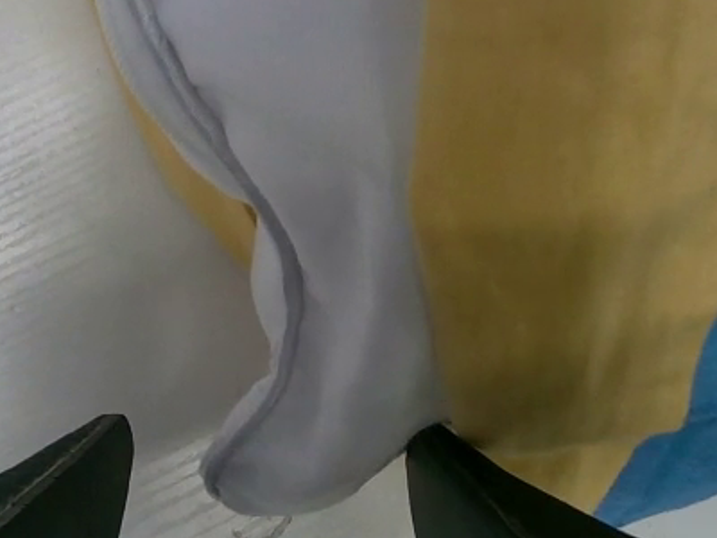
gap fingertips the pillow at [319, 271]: 62 mm
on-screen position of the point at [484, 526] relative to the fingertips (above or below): below
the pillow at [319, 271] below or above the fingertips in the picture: above
